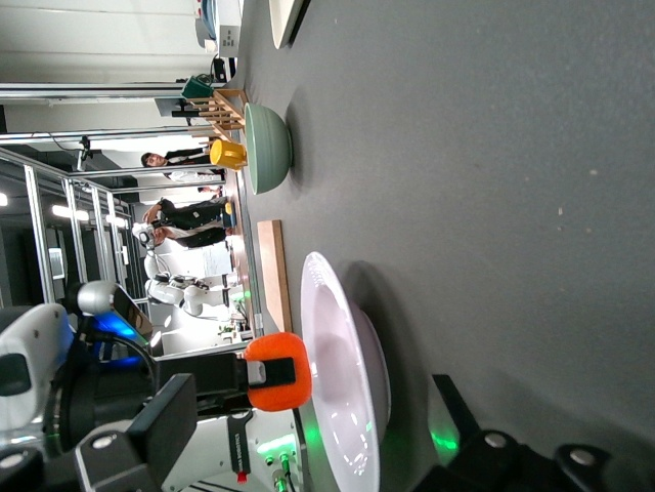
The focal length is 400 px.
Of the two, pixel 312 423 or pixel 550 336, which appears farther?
pixel 312 423

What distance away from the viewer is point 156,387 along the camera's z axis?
1.155 feet

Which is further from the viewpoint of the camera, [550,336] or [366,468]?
[366,468]

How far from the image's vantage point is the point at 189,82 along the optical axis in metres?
1.140

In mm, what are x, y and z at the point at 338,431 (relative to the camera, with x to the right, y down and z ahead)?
(8, 185, 397)

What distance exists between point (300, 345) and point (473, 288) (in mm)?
255

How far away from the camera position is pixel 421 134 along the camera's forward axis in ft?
0.731

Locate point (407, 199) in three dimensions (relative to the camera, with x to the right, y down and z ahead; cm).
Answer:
(4.8, -3.0, 24.9)

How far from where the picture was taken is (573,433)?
5.68 inches

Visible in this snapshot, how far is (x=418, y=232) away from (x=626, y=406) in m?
0.137

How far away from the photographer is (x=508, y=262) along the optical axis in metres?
0.168

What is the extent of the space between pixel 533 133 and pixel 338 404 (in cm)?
34.0

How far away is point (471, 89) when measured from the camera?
0.176 metres

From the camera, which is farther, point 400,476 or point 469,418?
point 400,476

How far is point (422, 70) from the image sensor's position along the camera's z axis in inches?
8.39

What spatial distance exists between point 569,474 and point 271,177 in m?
0.512

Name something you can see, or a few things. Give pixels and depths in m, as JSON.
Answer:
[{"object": "plate", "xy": [343, 380], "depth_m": 0.406}, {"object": "held orange", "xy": [300, 372], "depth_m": 0.401}]

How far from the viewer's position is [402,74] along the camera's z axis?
0.770ft
